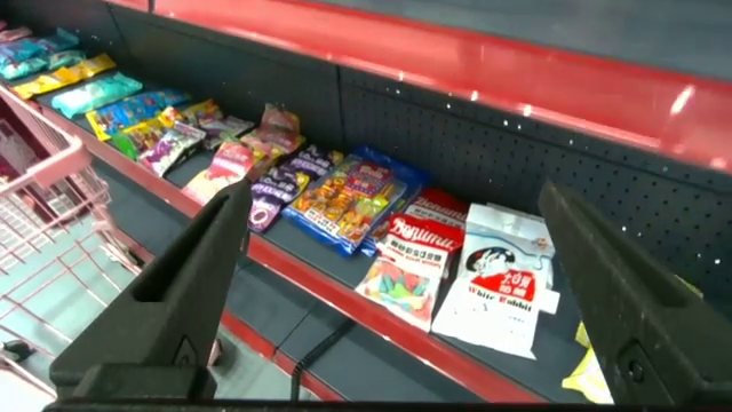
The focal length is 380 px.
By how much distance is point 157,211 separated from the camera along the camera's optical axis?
1.252 m

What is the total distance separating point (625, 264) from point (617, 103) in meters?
0.166

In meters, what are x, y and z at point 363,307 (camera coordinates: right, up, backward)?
(-0.007, -0.153, -0.581)

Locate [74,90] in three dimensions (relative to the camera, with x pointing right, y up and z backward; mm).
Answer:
(-809, 325, -1025)

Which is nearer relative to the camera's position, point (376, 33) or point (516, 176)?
point (376, 33)

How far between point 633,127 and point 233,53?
2.813 ft

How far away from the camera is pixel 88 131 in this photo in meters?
0.934

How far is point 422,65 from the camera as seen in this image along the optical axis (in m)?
0.268

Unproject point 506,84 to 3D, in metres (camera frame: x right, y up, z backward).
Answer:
(0.089, 0.080, -0.242)

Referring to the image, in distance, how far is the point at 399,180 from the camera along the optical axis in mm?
723

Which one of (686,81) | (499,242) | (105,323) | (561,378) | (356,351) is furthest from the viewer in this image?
(356,351)

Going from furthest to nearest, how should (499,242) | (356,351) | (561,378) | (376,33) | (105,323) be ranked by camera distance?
(356,351), (499,242), (561,378), (376,33), (105,323)

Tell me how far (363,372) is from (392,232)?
451 mm

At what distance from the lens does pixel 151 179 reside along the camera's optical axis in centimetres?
81.4

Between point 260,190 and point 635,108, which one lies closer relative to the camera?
point 635,108

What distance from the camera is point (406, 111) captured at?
689mm

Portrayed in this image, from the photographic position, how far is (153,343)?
7.0 centimetres

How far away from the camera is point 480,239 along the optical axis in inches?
23.45

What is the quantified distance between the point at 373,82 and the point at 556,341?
0.511 metres

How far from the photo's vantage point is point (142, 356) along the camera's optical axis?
0.067 m

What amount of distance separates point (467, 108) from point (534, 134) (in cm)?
11.2

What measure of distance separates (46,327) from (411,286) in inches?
43.79

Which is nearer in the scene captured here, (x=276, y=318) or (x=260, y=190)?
(x=260, y=190)
